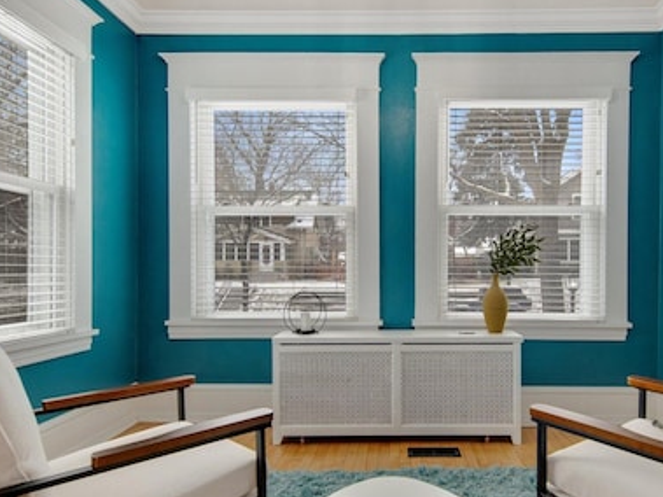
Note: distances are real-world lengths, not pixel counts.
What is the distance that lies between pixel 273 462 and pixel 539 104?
284 centimetres

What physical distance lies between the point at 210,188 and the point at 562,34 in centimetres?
261

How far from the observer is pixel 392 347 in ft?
10.0

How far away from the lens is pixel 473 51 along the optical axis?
3.38m

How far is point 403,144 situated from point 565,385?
6.57 ft

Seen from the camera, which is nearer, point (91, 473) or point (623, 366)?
point (91, 473)

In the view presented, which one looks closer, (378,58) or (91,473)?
(91,473)

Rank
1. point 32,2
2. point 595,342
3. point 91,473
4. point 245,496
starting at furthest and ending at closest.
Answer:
1. point 595,342
2. point 32,2
3. point 245,496
4. point 91,473

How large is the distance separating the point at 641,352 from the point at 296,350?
233 cm

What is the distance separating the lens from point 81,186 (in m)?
3.11

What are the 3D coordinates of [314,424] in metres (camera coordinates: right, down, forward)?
(-0.10, 1.08, 3.08)

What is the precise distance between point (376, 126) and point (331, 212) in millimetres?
657

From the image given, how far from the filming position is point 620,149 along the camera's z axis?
10.6 ft

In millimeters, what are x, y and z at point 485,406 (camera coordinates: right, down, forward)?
(952, 975, 2979)

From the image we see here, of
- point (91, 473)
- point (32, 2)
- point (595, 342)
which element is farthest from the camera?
point (595, 342)

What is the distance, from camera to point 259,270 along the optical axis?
11.8ft

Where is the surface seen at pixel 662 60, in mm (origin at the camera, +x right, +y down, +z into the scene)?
(2237, -1269, 3242)

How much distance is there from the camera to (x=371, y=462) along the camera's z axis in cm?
273

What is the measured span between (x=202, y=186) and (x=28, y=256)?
117 cm

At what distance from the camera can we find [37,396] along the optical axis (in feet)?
8.96

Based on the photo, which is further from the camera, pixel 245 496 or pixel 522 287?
pixel 522 287

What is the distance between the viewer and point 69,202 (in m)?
3.04

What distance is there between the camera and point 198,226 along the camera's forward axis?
363 cm
